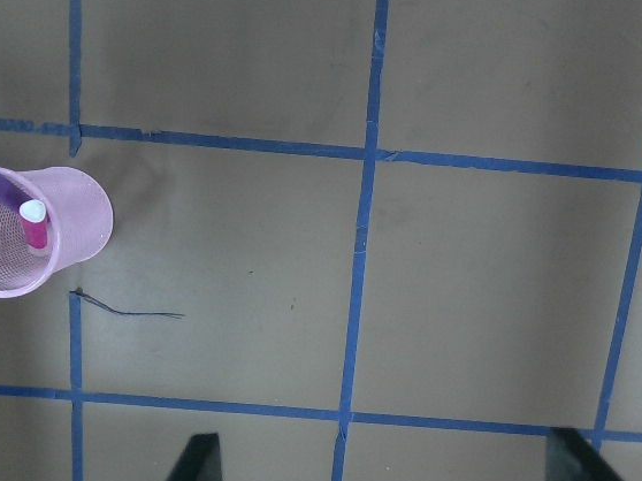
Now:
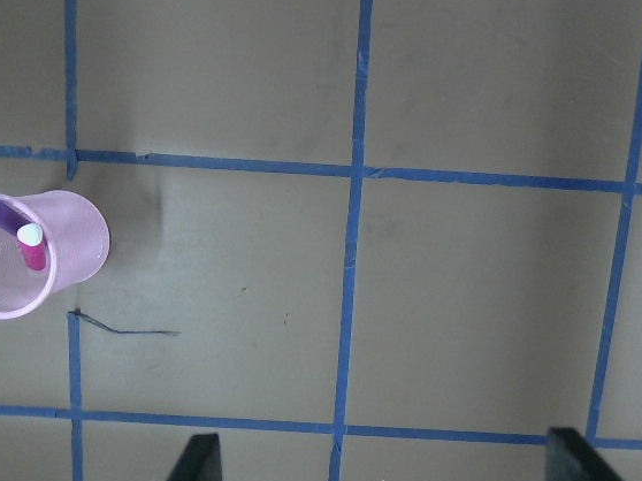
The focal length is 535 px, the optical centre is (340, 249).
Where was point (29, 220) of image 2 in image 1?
[31, 196]
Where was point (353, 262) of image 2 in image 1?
[364, 248]
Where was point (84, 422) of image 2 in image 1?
[85, 404]
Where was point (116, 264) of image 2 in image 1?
[120, 243]
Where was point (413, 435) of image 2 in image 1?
[420, 424]
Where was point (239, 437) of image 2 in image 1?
[243, 423]
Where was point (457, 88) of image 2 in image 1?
[476, 69]
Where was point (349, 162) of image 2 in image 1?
[362, 144]
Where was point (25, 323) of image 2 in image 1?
[26, 303]
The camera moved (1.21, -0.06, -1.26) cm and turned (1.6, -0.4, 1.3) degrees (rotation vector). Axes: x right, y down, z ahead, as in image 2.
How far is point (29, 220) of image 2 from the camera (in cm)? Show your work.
Same point in image 1: (31, 196)
Lens distortion: small
With the camera's turn undone = (31, 196) rotated by (-1.6, 0.4, -1.3) degrees = (36, 218)
Disparity in x = 36 - 29 = 7 px, too small to triangulate
Estimated depth ≈ 37.3 cm
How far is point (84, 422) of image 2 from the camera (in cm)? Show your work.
Same point in image 1: (85, 404)
Lens distortion: small
With the camera's turn undone = (85, 404) rotated by (-1.6, 0.4, -1.3) degrees = (91, 426)
Disparity in x = 91 - 84 = 7 px, too small to triangulate
Estimated depth ≈ 50.1 cm
